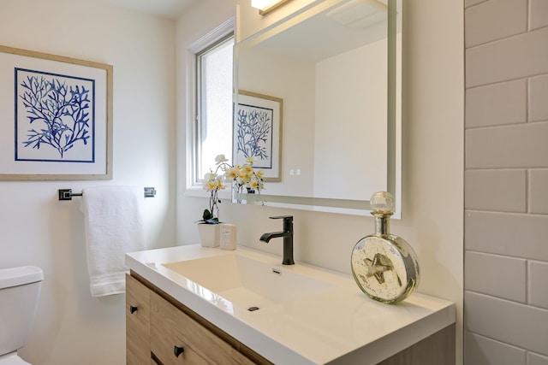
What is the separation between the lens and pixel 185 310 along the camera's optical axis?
105cm

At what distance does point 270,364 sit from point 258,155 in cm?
97

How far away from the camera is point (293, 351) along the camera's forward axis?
65 centimetres

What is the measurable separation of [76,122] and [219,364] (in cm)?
166

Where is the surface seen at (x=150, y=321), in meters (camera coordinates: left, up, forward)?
(0.45, -0.51, 1.26)

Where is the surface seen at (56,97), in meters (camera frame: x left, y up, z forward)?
(1.19, 0.46, 1.88)

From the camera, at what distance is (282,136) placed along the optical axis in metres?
1.42

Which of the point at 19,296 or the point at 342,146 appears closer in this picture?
the point at 342,146

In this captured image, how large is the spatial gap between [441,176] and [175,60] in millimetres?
1935

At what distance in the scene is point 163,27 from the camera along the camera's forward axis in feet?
7.39

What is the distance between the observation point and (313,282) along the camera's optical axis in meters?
1.12

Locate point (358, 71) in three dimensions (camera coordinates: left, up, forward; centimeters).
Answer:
(-27, 36, 112)

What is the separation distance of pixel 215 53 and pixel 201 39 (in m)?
0.11

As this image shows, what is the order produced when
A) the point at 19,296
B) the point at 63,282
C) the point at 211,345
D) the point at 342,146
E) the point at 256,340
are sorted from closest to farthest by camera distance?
the point at 256,340
the point at 211,345
the point at 342,146
the point at 19,296
the point at 63,282

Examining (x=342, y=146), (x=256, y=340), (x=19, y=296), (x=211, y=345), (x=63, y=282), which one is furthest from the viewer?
(x=63, y=282)

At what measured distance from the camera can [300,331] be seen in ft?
2.38

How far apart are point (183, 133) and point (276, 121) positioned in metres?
0.96

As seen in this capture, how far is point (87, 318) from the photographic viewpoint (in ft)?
6.55

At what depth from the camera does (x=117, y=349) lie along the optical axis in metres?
2.08

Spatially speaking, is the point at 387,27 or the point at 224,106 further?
the point at 224,106

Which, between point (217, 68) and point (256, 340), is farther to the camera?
point (217, 68)

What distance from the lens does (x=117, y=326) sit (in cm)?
209

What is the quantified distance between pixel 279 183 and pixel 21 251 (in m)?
1.44
